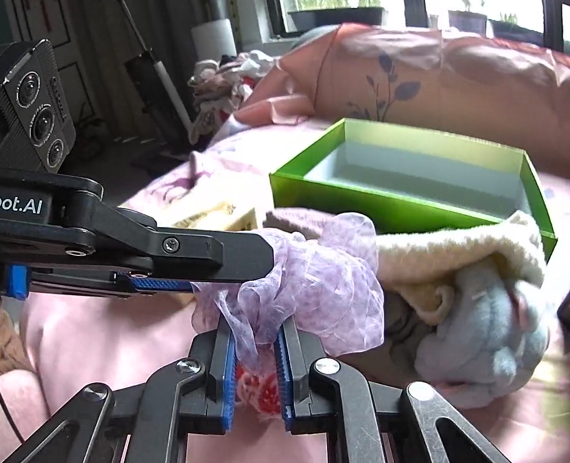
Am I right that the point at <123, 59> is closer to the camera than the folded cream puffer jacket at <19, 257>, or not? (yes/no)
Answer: I don't see the folded cream puffer jacket anywhere in the frame.
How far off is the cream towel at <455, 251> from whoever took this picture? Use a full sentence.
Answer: Looking through the camera, the cream towel at <455, 251> is about 0.16 metres away.
